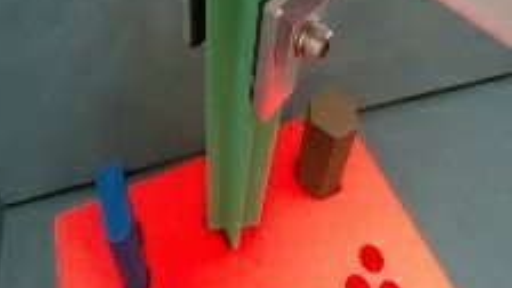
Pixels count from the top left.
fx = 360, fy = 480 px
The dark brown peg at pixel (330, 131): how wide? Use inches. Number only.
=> 1.2
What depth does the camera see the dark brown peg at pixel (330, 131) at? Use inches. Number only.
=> 8.6
